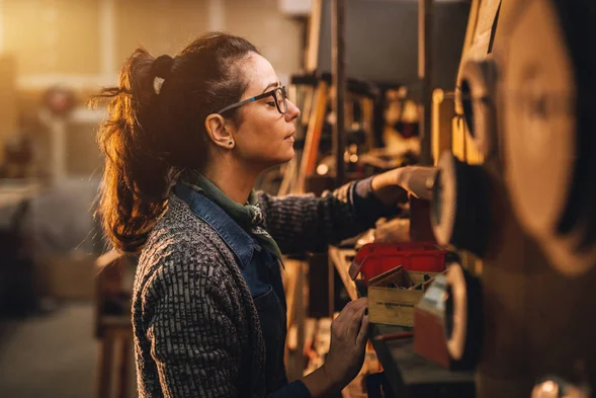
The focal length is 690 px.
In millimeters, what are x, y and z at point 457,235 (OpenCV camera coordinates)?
(209, 48, 903)

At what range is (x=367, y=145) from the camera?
11.1 feet

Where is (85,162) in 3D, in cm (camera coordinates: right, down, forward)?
(-280, -48, 910)

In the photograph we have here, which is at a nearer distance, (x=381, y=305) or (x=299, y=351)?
(x=381, y=305)

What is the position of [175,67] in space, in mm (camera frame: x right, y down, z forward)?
(-307, -330, 1732)

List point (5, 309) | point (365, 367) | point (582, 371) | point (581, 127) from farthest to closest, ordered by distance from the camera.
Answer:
point (5, 309), point (365, 367), point (582, 371), point (581, 127)

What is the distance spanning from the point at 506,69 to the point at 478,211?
0.19 metres

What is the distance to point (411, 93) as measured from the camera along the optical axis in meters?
2.87

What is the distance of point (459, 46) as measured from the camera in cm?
285

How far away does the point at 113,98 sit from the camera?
1.83 m

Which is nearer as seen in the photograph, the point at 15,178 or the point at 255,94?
the point at 255,94

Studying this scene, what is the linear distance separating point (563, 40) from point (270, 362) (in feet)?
3.80

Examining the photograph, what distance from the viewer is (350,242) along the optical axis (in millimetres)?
2107

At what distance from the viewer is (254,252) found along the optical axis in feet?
5.55

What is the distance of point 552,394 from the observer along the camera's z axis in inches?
31.4

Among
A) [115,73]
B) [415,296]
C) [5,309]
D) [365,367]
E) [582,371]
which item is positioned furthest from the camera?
[115,73]

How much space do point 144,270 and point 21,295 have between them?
17.2 ft

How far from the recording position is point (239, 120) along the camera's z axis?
1706mm

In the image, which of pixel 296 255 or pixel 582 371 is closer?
pixel 582 371

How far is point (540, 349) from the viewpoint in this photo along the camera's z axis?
0.82 meters

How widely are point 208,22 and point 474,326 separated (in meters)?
8.55

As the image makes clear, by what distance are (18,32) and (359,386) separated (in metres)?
8.34

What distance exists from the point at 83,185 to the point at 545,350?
741 centimetres
